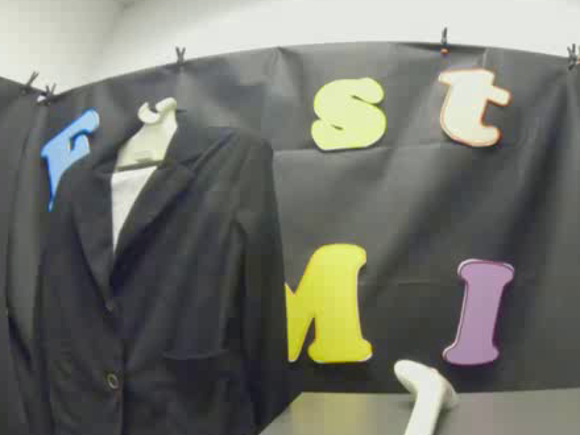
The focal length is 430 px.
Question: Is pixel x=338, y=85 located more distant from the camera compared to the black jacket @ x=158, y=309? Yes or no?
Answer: yes

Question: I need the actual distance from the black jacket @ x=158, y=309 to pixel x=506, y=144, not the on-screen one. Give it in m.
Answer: 0.932 m

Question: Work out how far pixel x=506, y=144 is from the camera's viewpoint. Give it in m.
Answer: 1.022 m

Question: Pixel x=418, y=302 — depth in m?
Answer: 0.961 m

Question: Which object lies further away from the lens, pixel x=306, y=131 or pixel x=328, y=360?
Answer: pixel x=306, y=131

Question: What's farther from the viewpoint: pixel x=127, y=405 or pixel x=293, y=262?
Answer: pixel x=293, y=262

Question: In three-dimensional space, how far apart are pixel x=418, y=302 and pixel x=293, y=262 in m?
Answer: 0.315 m

